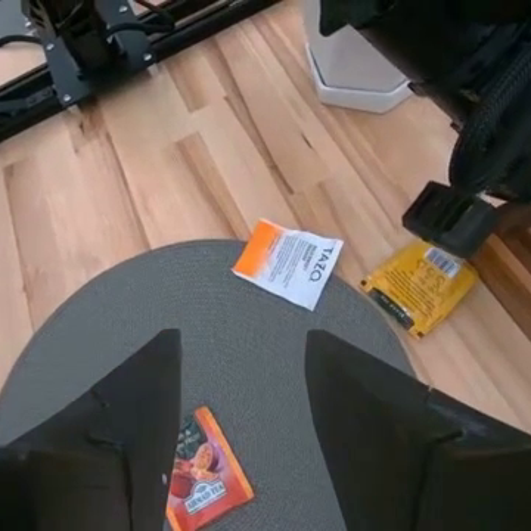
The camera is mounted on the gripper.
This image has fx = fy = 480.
Q1. Does a tool sliding straight from the red-orange sachet at column 211, row 488 to the yellow sachet at column 421, row 282 move toward the image's right edge?
A1. yes

Q2. If the yellow sachet at column 421, row 282 and the red-orange sachet at column 211, row 488 were swept leftward together in the camera's view, which of the red-orange sachet at column 211, row 488 or the yellow sachet at column 421, row 282 would be at the back, liable to be bumped from behind?
A2. the yellow sachet

